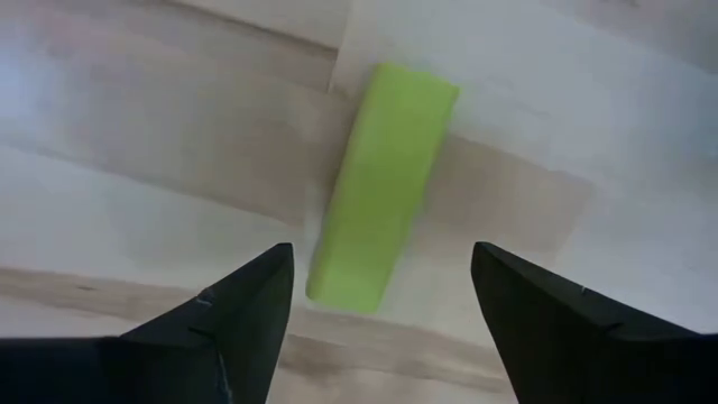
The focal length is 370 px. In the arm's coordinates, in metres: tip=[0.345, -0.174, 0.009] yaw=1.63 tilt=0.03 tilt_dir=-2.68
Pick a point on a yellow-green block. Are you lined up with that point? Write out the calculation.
Yellow-green block: pixel (410, 99)
Going straight down, the gripper lands at: (391, 252)
Error right in the picture ≈ 0.004 m
Error up in the picture ≈ 0.046 m
Picture right, in the arm's axes = (cos(yaw), sin(yaw)) = (cos(1.63), sin(1.63)) = (-0.059, 0.998)
Picture up, in the arm's axes = (-sin(yaw), cos(yaw)) = (-0.998, -0.059)
Move = error right × picture right + error up × picture up = 0.004 × (-0.059, 0.998) + 0.046 × (-0.998, -0.059) = (-0.046, 0.001) m
Goal = tip + move = (0.345, -0.174) + (-0.046, 0.001) = (0.299, -0.173) m
Length of the move = √((-0.046)² + 0.001²) = 0.046 m
Lined up (within 0.02 m)? 0.046 ≥ 0.02, so no
